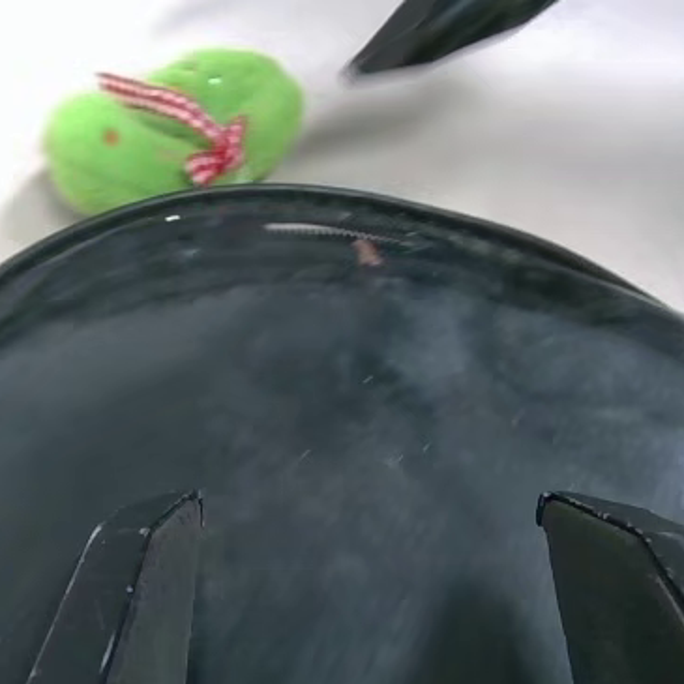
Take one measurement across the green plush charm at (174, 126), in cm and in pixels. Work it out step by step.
True span ≈ 7.1 cm
Edge pixels: (45, 153), (300, 100)
Apparent span = √((300 − 45)² + (153 − 100)²) = 260 px
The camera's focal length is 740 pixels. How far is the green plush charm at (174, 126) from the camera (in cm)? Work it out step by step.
Distance = focal length × true span ÷ apparent span = 740 × 7.1 ÷ 260 = 20.2 cm
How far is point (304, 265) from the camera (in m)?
0.158
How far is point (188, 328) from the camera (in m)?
0.148
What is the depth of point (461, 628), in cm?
11.3
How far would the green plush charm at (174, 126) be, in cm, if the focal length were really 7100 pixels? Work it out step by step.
Distance = focal length × true span ÷ apparent span = 7100 × 7.1 ÷ 260 = 193.9 cm
